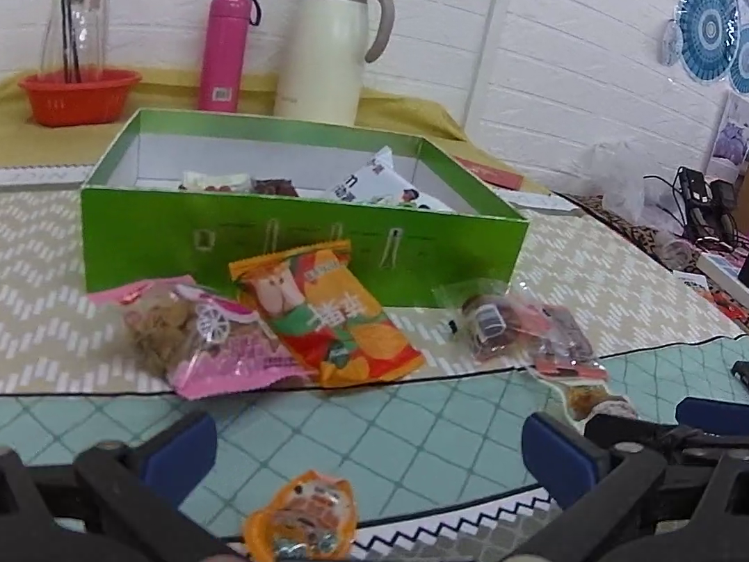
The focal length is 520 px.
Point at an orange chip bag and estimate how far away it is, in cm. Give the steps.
Location: (327, 317)
Edges: (280, 252), (367, 383)
Size in the image = sqrt((367 - 280)**2 + (383 - 252)**2) = 157 px
True size ~ 8.8 cm
Distance from the camera = focal length * true size / size in the image = 520 * 8.8 / 157 = 29.1 cm
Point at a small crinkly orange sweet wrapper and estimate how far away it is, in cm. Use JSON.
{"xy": [303, 522], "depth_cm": 16.9}
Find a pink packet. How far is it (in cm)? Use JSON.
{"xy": [216, 341], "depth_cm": 21.2}
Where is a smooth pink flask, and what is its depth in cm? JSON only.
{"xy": [227, 49], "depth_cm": 68.7}
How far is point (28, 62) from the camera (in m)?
0.630
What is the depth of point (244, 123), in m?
0.447
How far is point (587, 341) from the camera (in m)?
0.339
